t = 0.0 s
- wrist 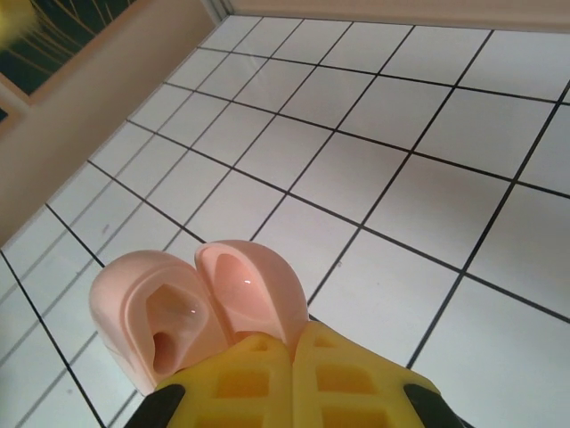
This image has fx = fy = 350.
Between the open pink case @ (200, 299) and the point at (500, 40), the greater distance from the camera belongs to the point at (500, 40).
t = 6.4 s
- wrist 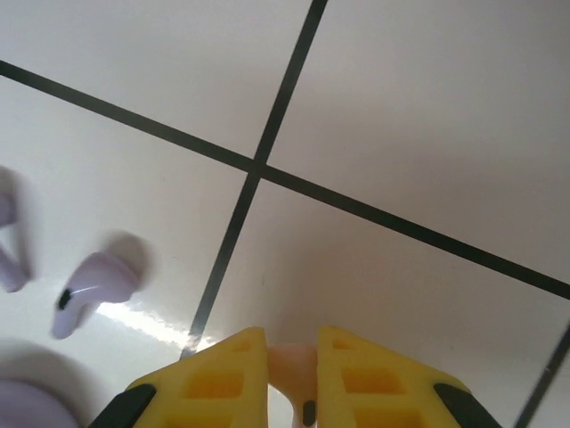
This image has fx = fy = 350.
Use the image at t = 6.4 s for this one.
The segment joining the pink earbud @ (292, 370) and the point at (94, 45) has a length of 4.1 inches.
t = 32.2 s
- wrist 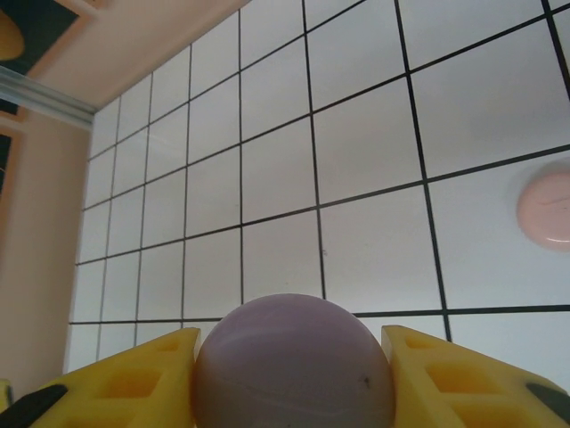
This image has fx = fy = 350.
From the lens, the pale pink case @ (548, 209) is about 8.3 inches away.
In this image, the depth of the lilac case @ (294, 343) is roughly 3.1 inches.
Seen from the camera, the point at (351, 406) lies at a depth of 2.9 inches.
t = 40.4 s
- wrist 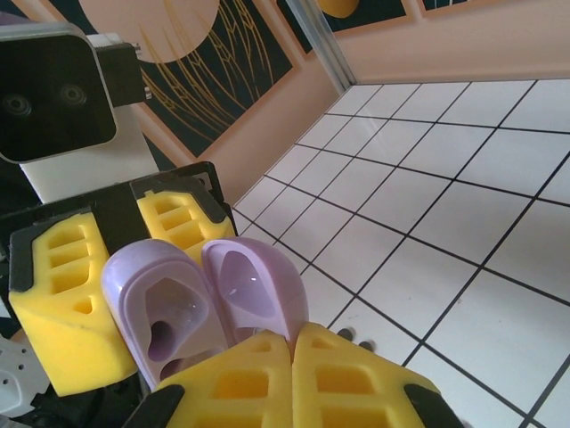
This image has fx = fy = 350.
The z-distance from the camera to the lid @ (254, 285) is 3.4 inches.
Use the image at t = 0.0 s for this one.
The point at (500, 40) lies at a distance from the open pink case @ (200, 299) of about 18.7 inches.
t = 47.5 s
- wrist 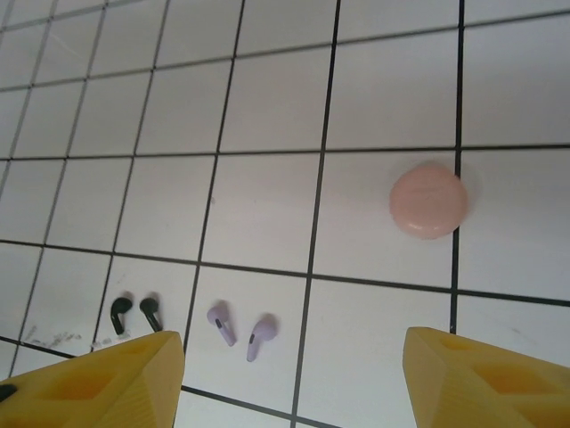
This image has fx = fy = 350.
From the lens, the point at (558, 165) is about 8.9 inches away.
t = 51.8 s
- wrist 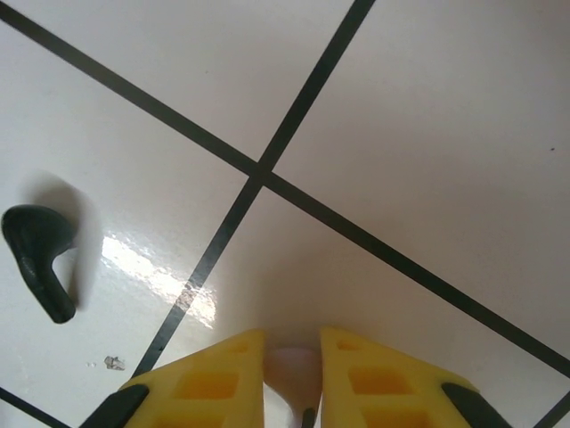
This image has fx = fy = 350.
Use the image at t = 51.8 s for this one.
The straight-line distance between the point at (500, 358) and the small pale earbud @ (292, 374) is 2.1 inches.
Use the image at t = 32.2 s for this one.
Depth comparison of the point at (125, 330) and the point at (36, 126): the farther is the point at (36, 126).
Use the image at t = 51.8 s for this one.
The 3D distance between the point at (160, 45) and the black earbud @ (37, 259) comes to 2.3 inches.
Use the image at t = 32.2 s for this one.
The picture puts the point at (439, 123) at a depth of 11.0 inches.
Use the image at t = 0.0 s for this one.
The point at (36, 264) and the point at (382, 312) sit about 19.8 inches from each other.
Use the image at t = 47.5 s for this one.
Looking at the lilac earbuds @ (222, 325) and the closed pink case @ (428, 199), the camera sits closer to the closed pink case.
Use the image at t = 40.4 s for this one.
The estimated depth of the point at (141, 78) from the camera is 5.8 inches.
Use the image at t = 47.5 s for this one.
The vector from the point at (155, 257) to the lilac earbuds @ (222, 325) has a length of 3.9 inches.
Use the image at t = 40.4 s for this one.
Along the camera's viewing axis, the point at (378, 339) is 14.8 inches out.
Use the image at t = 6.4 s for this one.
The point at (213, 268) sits 4.1 inches from the camera.
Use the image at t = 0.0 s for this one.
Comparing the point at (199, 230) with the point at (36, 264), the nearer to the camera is the point at (199, 230).
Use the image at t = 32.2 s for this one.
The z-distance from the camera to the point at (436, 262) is 10.3 inches.
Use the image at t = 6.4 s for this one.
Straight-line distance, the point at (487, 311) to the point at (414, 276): 0.9 inches.
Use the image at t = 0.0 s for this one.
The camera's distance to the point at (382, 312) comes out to 11.7 inches.
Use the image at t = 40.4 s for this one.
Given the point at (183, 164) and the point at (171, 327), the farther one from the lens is the point at (183, 164).
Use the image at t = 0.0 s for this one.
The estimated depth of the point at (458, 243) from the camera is 11.9 inches.
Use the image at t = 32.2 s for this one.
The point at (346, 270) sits 12.0 inches from the camera.
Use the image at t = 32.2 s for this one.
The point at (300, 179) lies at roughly 13.9 inches from the camera.
